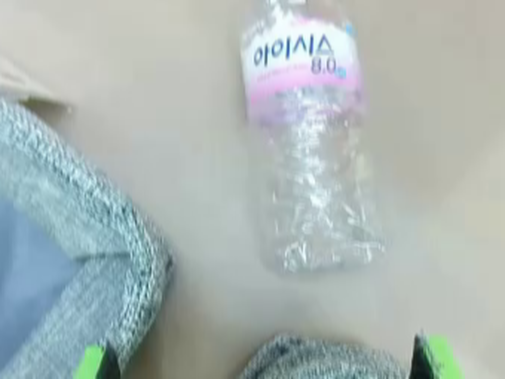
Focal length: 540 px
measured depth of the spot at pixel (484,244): 11 inches
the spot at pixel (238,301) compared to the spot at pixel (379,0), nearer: the spot at pixel (238,301)
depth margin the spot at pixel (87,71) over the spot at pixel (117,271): 2 inches
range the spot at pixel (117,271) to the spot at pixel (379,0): 8 inches
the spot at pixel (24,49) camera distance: 10 inches
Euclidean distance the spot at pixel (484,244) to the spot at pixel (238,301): 5 inches
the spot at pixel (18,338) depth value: 9 inches
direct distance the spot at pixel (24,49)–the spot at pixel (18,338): 6 inches
